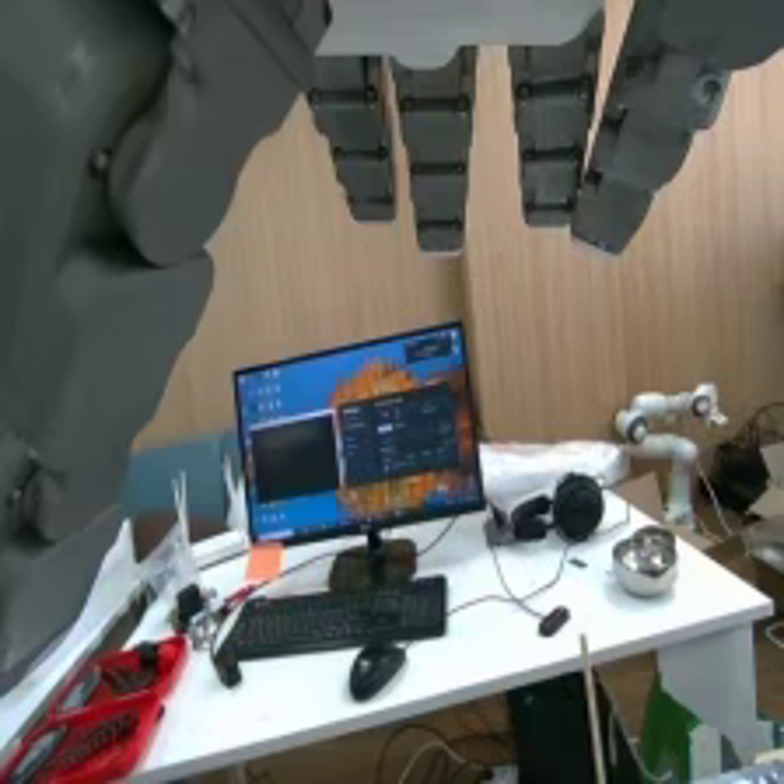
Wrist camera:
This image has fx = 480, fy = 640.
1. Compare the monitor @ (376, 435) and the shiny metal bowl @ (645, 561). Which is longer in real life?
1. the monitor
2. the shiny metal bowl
1
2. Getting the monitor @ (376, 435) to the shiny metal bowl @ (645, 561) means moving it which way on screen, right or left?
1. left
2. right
2
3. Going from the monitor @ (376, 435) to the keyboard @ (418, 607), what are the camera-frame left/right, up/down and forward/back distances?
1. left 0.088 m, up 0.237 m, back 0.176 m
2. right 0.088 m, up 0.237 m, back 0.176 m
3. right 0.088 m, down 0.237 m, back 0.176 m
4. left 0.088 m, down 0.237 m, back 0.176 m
3
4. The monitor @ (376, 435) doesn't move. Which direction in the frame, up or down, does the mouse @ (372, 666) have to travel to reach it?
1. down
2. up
2
